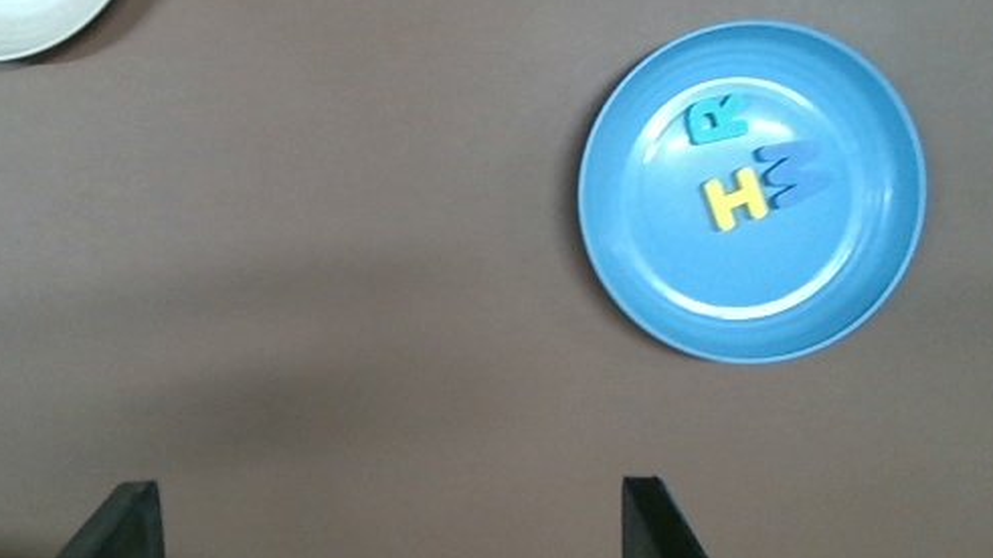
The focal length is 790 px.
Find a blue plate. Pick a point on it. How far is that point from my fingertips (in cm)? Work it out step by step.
Where the fingertips would meet: at (393, 490), depth ≈ 16.4 cm
Blue plate: at (753, 170), depth ≈ 46.7 cm
Forward = object depth − fingertip depth = 46.7 − 16.4 = 30.3 cm
Right of the fingertips ≈ 19.5 cm
Down from the fingertips ≈ -8.0 cm
Distance = √(forward² + right² + down²) = √(30.3² + 19.5² + (-8.0)²) = 36.9 cm
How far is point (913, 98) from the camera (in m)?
0.468
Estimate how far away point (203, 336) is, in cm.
49.4
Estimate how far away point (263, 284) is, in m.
0.491
